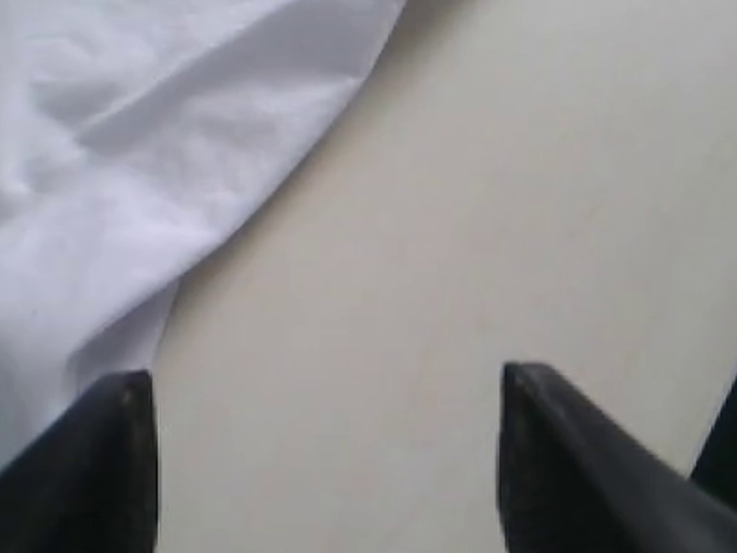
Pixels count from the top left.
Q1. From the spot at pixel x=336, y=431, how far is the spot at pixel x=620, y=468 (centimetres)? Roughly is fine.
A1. It comes to 20 cm.

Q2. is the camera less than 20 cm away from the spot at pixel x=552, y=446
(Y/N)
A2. Y

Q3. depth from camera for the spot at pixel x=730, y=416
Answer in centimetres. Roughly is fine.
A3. 30 cm.

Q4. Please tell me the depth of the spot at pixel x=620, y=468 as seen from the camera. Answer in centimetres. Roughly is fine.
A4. The depth is 9 cm.

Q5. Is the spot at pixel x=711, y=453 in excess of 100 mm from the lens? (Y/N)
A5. Y

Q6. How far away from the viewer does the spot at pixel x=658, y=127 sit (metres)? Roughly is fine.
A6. Approximately 0.31 m.

